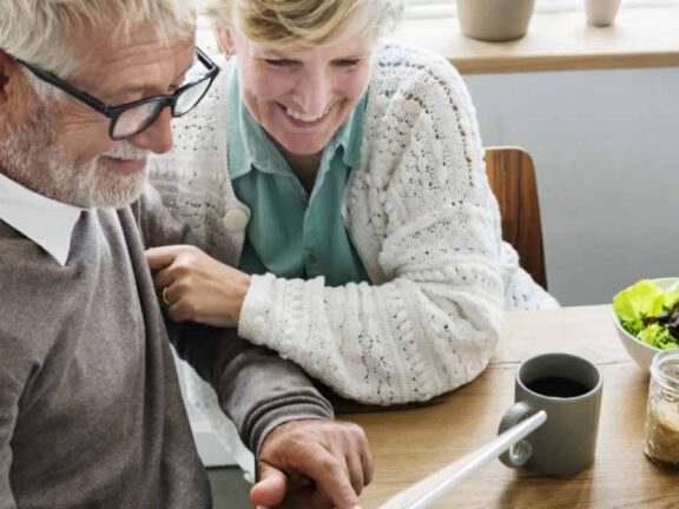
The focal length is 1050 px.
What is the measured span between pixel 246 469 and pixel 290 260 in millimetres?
322

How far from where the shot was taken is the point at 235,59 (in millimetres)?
1500

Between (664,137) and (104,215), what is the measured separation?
1400 mm

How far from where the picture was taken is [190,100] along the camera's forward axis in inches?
45.5

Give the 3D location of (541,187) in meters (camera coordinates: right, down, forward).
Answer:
(0.44, -0.15, 2.31)

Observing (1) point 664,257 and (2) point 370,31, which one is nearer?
(2) point 370,31

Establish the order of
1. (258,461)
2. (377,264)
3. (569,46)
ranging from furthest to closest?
1. (569,46)
2. (377,264)
3. (258,461)

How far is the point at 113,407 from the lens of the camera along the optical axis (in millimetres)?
1202

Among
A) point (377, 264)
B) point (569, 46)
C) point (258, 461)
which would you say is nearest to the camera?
point (258, 461)

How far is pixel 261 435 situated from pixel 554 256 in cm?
131

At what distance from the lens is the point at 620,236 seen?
7.80 ft

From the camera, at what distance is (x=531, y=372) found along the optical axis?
1.21 m

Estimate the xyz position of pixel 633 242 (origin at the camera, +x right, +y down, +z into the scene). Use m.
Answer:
(0.67, -0.03, 2.39)

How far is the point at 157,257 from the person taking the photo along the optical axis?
1.36 meters

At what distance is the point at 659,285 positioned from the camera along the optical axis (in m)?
1.42

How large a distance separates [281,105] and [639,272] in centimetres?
130

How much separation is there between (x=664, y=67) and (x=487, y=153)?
0.59m

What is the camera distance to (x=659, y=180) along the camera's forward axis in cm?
231

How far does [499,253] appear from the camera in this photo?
153 centimetres

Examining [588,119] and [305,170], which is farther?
[588,119]

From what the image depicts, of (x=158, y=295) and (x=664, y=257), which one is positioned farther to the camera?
(x=664, y=257)

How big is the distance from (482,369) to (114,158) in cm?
53

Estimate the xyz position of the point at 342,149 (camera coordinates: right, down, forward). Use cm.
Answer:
(0, -14, 144)
